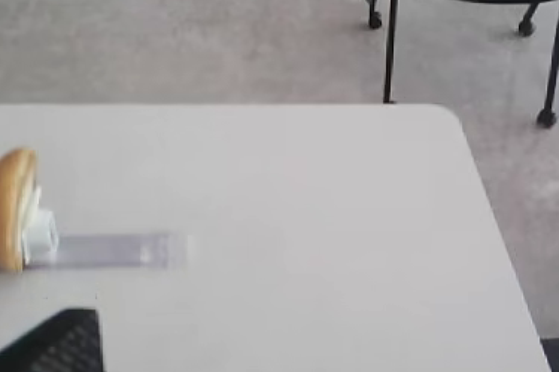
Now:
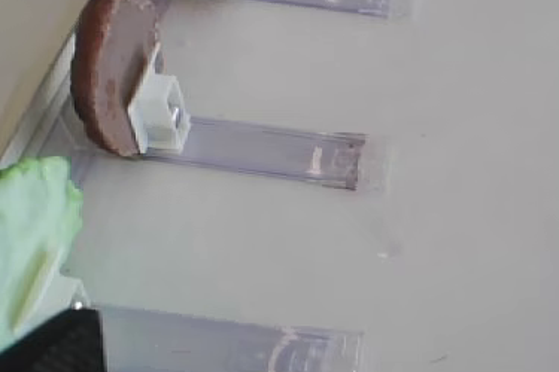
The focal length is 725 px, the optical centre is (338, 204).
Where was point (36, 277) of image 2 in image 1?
out of view
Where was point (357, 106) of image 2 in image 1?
[147, 353]
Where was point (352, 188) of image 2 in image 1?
out of view
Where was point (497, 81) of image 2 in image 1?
[259, 309]
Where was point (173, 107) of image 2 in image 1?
out of view
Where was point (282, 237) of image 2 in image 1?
out of view
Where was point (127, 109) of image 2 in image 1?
out of view
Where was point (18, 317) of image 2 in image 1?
out of view
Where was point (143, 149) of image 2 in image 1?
out of view
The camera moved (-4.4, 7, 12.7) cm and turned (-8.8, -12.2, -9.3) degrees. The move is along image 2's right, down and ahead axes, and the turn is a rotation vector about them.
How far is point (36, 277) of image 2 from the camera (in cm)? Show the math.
In image 1: out of view, so can't triangulate
Depth by eye ≈ 30.2 cm
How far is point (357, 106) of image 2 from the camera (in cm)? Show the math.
In image 1: (147, 353)
Lens distortion: small
Without the rotation = (147, 353) rotated by (8.8, 12.2, 9.3) degrees = (296, 218)
Disparity in y = 218 - 106 = 112 px
Pixels from centre = 218 - 204 = 14 px
Depth = (focal length · move down - pixels from centre · move ahead) / disparity = (725 · 7 - 14 · 12.7) / 112 = (5075 - 177.8) / 112 = 4897.2 / 112 = 43.7 cm
